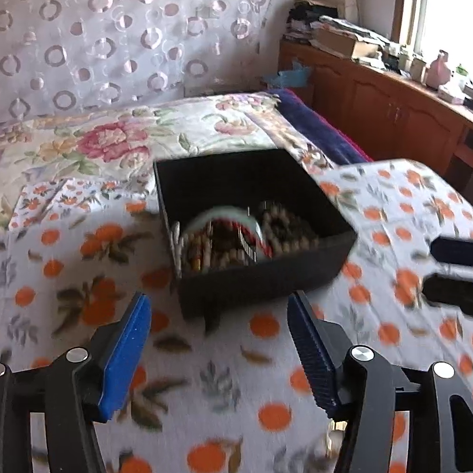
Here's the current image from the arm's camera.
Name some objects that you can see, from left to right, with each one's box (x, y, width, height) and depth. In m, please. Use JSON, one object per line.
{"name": "black box", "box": [154, 149, 202, 169], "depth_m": 0.267}
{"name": "wooden cabinet", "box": [280, 42, 185, 133], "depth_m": 1.275}
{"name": "cardboard box", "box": [314, 28, 66, 31], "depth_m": 1.353}
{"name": "small gold object", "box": [325, 420, 23, 39], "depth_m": 0.137}
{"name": "pink bottle", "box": [425, 50, 27, 40], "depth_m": 1.058}

